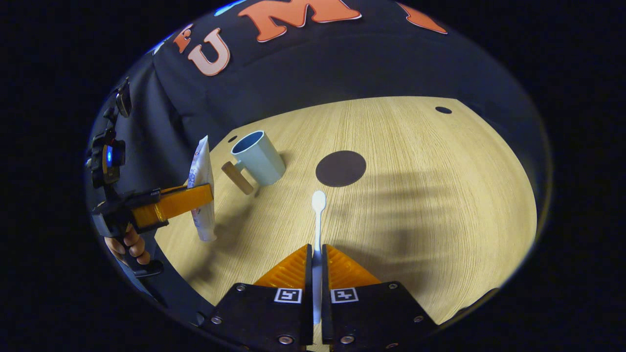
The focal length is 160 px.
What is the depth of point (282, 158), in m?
0.342
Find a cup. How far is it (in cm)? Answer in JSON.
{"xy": [255, 153], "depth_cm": 24.0}
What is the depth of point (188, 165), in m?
0.685
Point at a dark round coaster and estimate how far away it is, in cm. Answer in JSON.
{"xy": [340, 170], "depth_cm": 25.4}
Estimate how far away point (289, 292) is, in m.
0.061
